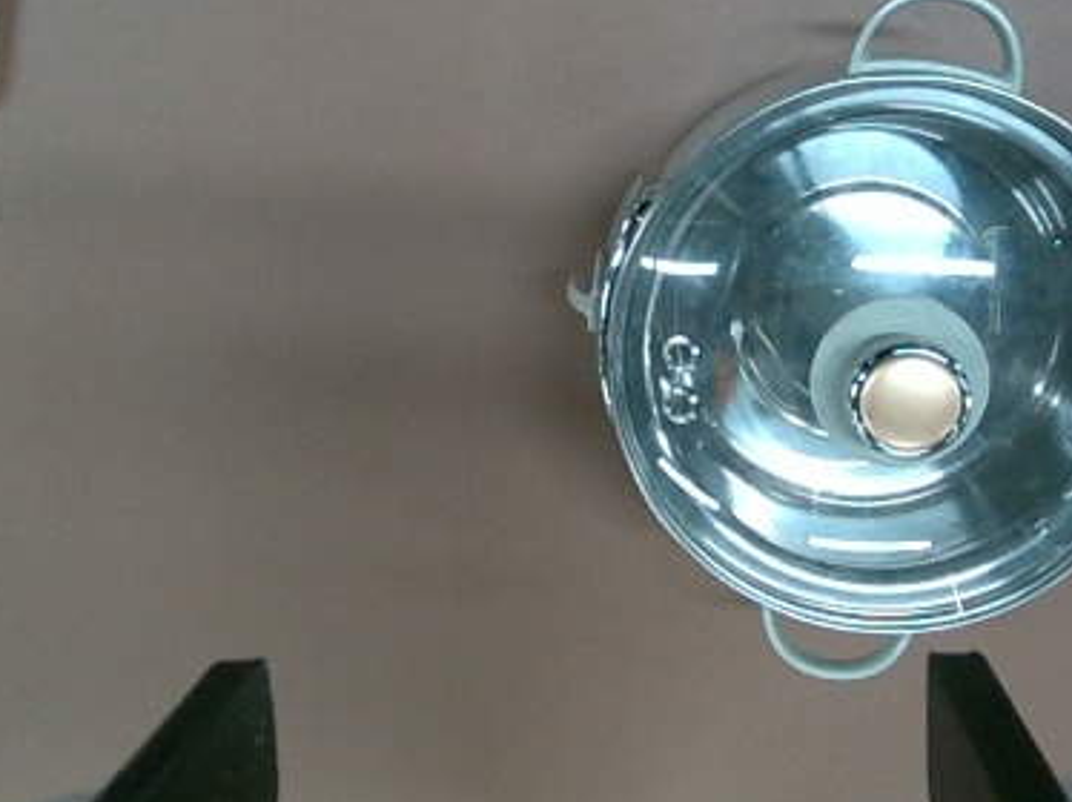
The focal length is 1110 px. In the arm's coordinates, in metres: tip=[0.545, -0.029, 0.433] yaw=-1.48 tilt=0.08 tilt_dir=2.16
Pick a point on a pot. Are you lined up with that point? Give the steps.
Pot: at (881, 310)
Where the gripper would land: (695, 287)
Gap right in the picture ≈ 0.075 m
Gap up in the picture ≈ 0.001 m
Picture right, in the arm's axes = (cos(yaw), sin(yaw)) = (cos(-1.48), sin(-1.48)) = (0.091, -0.996)
Picture up, in the arm's axes = (-sin(yaw), cos(yaw)) = (0.996, 0.091)
Move = gap right · picture right + gap up · picture up = 0.075 · (0.091, -0.996) + 0.001 · (0.996, 0.091) = (0.008, -0.075) m
Target = tip + move = (0.545, -0.029) + (0.008, -0.075) = (0.553, -0.104) m
Length of the move = √(0.008² + (-0.075)²) = 0.075 m
Lined up (within 0.02 m)? 0.075 ≥ 0.02, so no
